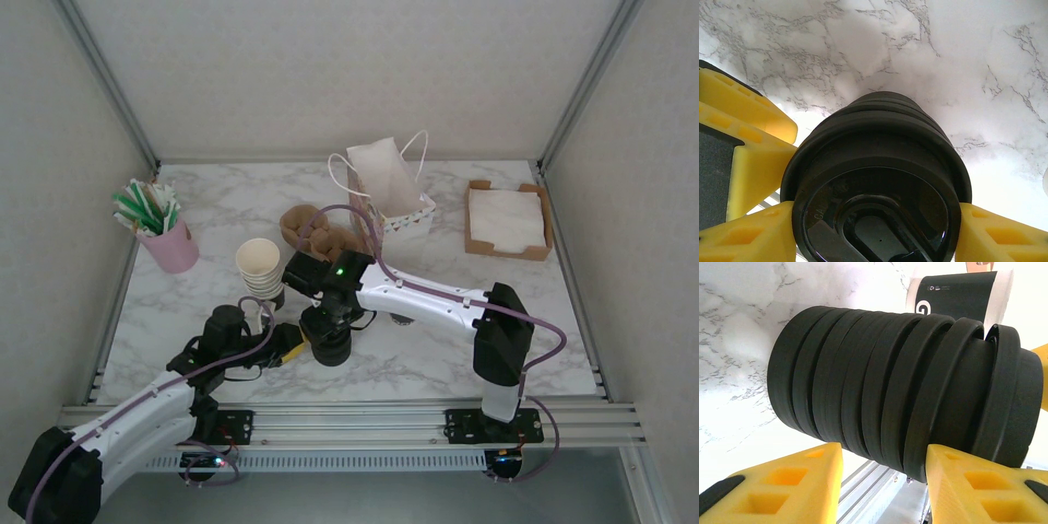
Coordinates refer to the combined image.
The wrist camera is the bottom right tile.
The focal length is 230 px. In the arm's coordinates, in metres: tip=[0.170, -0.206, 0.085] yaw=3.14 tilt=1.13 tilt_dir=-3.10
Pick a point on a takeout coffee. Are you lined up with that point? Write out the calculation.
Takeout coffee: at (959, 295)
Where the gripper would land if lowered straight down: (760, 409)
Gap right in the picture ≈ 0.203 m
Gap up in the picture ≈ 0.043 m
Picture right, in the arm's axes = (cos(yaw), sin(yaw)) = (cos(3.14), sin(3.14)) = (-1.000, 0.002)
Picture up, in the arm's axes = (-sin(yaw), cos(yaw)) = (-0.002, -1.000)
Move = gap right · picture right + gap up · picture up = 0.203 · (-1.000, 0.002) + 0.043 · (-0.002, -1.000) = (-0.203, -0.043) m
Goal = tip + move = (0.170, -0.206) + (-0.203, -0.043) = (-0.033, -0.249) m
Length of the move = √((-0.203)² + (-0.043)²) = 0.208 m
Lined up (within 0.02 m)? 0.208 ≥ 0.02, so no
